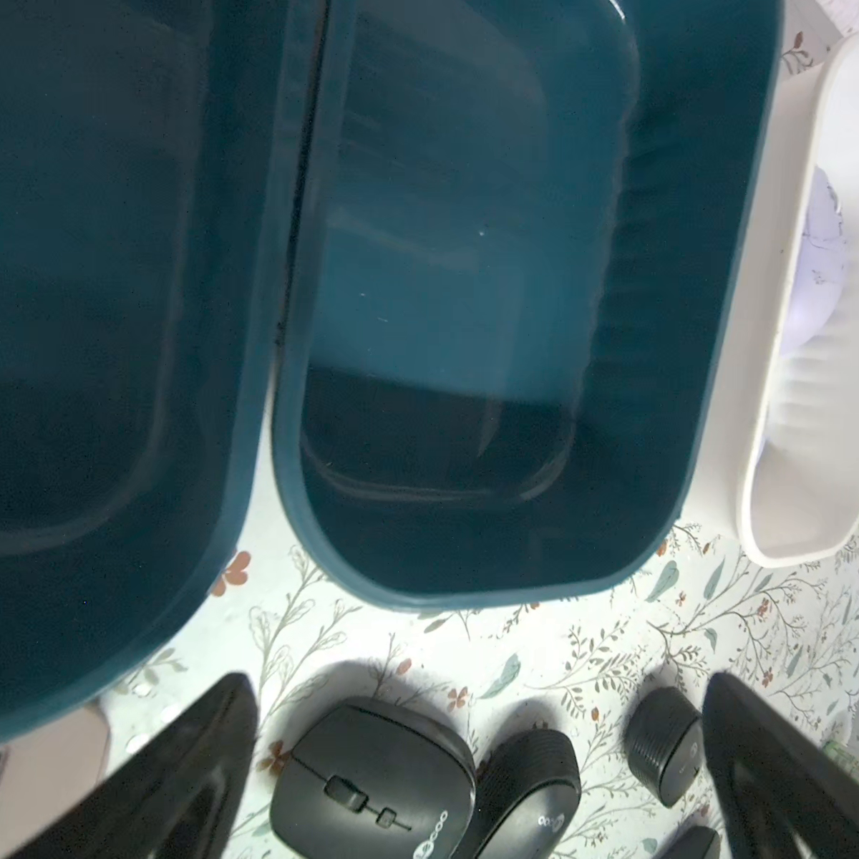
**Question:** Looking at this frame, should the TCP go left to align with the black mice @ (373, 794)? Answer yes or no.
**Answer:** Yes

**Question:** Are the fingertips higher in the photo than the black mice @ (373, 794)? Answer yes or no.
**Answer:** Yes

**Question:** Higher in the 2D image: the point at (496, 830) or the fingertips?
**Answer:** The fingertips

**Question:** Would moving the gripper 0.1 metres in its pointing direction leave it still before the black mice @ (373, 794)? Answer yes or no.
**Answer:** No

